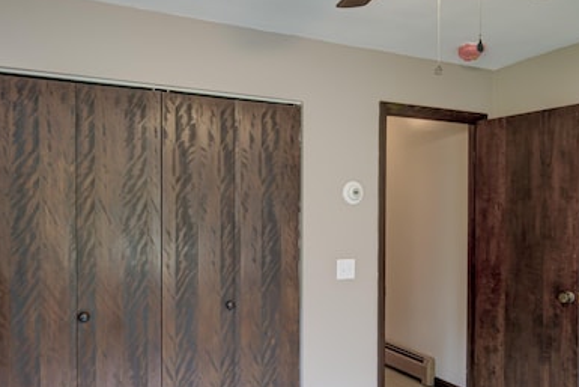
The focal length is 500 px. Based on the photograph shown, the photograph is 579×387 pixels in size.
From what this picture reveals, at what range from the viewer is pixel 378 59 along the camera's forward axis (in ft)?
10.3

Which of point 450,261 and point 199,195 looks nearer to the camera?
point 199,195

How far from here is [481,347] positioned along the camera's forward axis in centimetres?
336

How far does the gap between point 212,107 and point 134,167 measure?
510 millimetres

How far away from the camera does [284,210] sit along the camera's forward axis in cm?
286

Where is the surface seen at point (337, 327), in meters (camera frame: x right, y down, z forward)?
(0.30, 0.81, 2.97)

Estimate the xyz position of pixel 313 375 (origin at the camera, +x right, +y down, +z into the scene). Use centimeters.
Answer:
(15, 107, 290)

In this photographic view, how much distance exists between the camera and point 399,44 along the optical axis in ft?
9.97

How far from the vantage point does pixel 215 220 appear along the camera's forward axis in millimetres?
2722

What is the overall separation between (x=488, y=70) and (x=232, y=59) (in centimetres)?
186

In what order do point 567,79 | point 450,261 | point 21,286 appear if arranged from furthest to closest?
point 450,261
point 567,79
point 21,286

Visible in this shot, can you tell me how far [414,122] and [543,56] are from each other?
1289 millimetres

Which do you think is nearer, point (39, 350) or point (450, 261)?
point (39, 350)

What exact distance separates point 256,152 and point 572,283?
1.98 metres

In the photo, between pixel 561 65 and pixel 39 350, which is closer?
pixel 39 350

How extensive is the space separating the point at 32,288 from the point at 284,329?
4.15ft

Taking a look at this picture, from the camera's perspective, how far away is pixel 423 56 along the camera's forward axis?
3.24 meters

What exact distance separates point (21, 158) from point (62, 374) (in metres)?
1.01

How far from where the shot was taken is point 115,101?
258 cm

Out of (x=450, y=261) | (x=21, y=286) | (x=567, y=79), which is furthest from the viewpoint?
(x=450, y=261)

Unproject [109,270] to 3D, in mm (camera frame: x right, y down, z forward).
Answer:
(-866, 379, 2543)

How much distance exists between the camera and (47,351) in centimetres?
243

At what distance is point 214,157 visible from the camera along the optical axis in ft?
8.95
